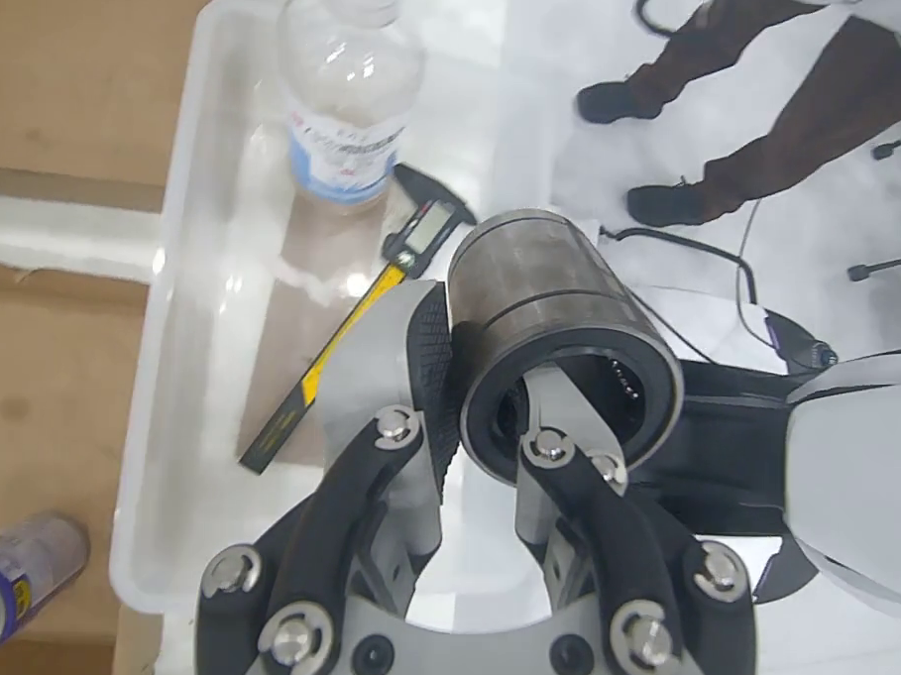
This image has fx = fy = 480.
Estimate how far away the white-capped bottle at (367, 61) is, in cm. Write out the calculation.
Physical size ≈ 6.6 cm
Endpoints: (281, 72), (424, 55)
Size in pixels = √((424 - 281)² + (72 - 55)²) = 144 px
Depth = focal length × physical size / size in pixels = 480 × 6.6 / 144 = 22.0 cm
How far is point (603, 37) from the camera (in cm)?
136.5
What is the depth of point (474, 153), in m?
0.37
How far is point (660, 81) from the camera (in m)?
1.17
